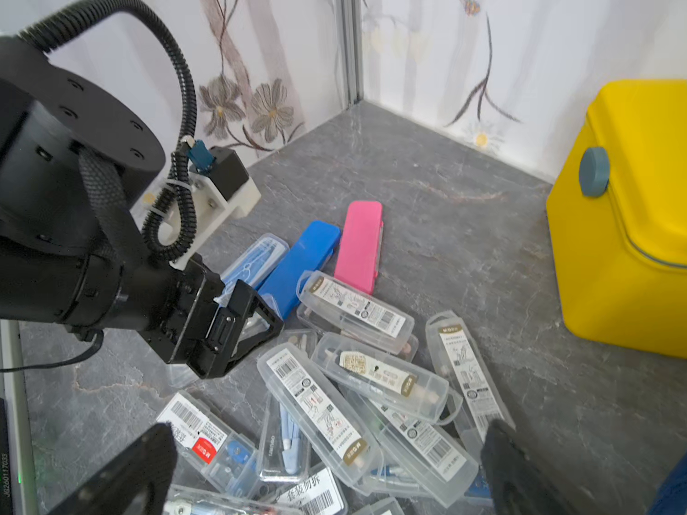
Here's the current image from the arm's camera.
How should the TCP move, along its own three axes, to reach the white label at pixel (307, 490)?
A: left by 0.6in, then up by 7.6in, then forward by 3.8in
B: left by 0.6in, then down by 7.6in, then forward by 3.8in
B
